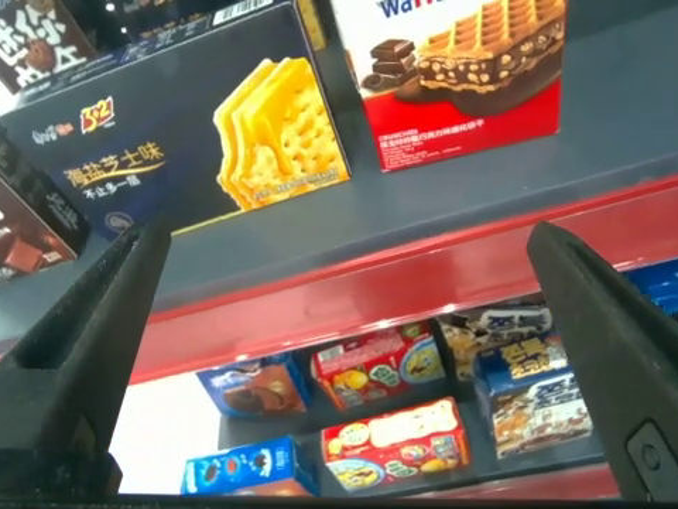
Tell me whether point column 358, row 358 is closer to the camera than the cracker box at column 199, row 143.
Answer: no
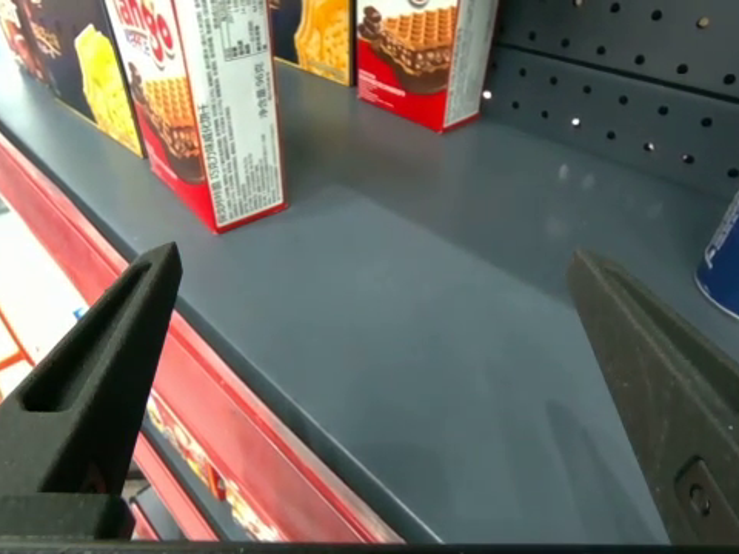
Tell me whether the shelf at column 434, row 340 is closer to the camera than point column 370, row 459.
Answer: no
